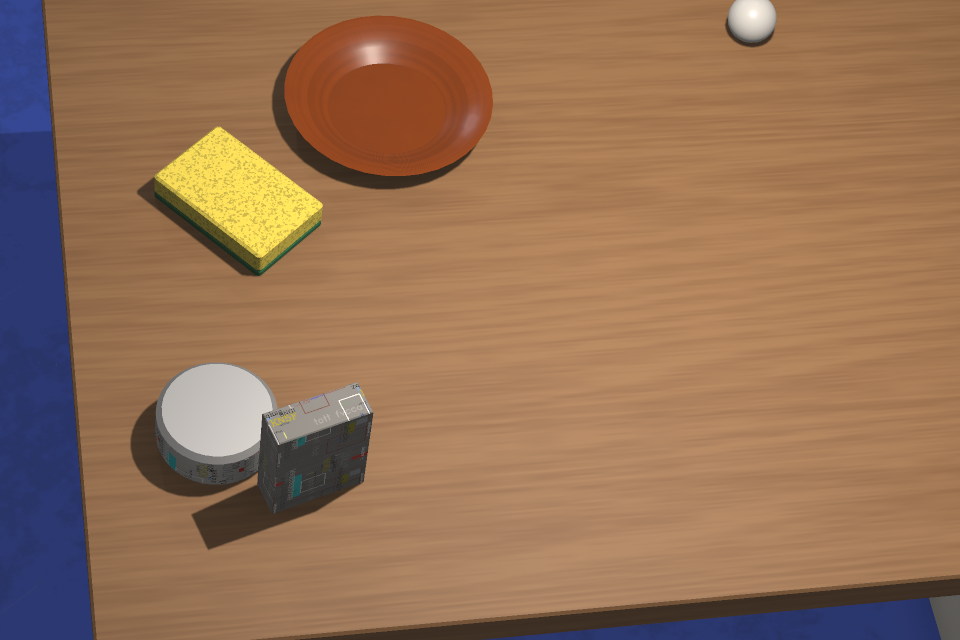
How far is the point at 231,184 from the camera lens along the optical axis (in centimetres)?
182.1

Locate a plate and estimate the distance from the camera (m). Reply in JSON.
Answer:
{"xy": [388, 95], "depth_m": 1.917}

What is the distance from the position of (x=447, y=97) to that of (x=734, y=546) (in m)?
0.443

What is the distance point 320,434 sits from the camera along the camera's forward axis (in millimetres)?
1632

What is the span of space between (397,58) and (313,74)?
0.238 ft

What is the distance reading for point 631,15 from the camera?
2.001 meters

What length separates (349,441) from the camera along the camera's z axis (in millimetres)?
1658

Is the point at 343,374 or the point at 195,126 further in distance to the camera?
the point at 195,126

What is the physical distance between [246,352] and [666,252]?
1.102ft

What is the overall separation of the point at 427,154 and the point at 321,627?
0.415 metres

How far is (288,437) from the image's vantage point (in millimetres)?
1621

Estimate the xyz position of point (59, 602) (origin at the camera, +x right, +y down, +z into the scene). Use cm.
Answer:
(-41.8, 28.1, 241.2)

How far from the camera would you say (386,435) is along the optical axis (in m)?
1.739

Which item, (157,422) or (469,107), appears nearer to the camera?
(157,422)

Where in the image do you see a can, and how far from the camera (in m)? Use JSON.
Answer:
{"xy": [213, 422], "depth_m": 1.688}

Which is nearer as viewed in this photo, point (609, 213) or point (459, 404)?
point (459, 404)

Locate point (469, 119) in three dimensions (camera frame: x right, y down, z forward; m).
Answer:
(-0.008, -0.157, 1.899)

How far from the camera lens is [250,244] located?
179.1cm

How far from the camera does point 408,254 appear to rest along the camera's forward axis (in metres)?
1.834
